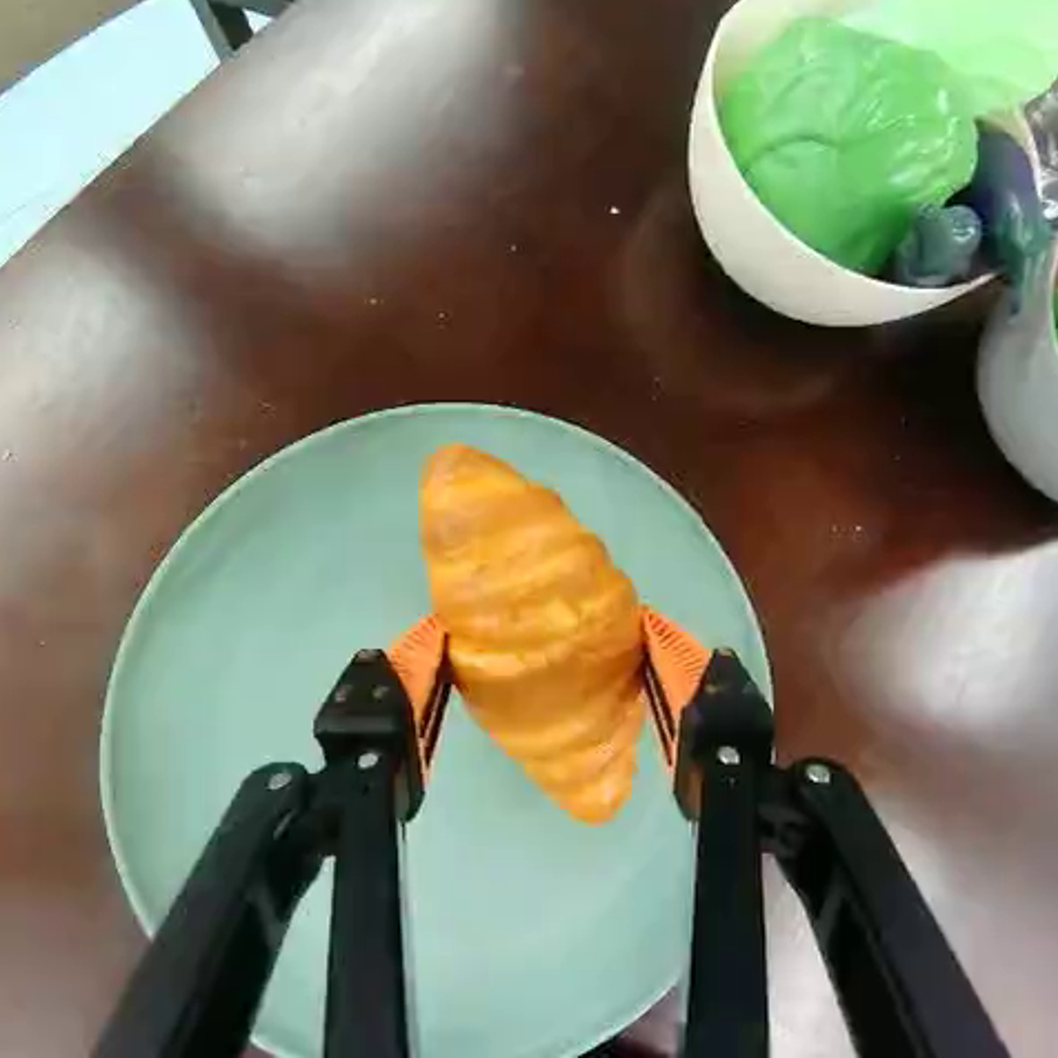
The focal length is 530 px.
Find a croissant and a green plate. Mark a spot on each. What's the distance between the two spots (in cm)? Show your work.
Croissant: pixel (536, 625), depth ~ 15.7 cm
Green plate: pixel (236, 659), depth ~ 20.7 cm
Difference in the image plane ~ 12.0 cm
Depth difference = 20.7 - 15.7 = 5.0 cm
Distance = sqrt(difference in the image plane**2 + depth difference**2) = sqrt(12.0**2 + 5.0**2) = 13.0 cm
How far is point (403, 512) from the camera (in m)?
0.229
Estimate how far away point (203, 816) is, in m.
0.195
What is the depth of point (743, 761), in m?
0.124
